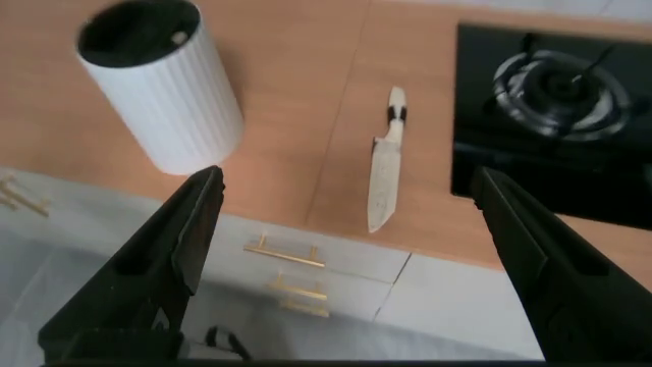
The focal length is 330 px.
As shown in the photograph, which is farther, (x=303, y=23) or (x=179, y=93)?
(x=303, y=23)

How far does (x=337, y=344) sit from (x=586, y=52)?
1.027 meters

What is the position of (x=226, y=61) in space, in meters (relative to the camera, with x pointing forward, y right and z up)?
(0.638, -0.186, 0.235)

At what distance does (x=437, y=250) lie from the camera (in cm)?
44.0

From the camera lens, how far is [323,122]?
554 mm

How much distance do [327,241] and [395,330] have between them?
0.738 metres

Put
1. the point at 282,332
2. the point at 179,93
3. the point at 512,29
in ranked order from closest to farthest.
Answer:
1. the point at 179,93
2. the point at 512,29
3. the point at 282,332

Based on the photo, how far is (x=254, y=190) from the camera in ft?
1.615

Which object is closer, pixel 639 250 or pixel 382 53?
pixel 639 250

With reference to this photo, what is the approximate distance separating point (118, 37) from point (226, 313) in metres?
1.028

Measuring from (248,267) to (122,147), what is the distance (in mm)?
399

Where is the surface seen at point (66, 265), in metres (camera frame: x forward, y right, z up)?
(1.303, -1.014, -0.324)

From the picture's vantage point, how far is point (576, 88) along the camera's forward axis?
0.554m

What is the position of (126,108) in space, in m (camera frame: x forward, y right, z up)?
(0.380, -0.226, 0.087)

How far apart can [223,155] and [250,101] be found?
0.129 metres

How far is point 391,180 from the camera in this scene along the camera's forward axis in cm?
48.0

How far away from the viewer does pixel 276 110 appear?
571mm

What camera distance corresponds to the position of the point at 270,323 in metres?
1.156

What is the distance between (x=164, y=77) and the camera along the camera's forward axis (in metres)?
0.360

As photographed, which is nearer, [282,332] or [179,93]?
[179,93]

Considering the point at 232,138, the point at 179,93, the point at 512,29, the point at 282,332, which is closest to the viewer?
the point at 179,93

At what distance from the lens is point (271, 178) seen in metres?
0.502

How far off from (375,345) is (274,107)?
883 millimetres
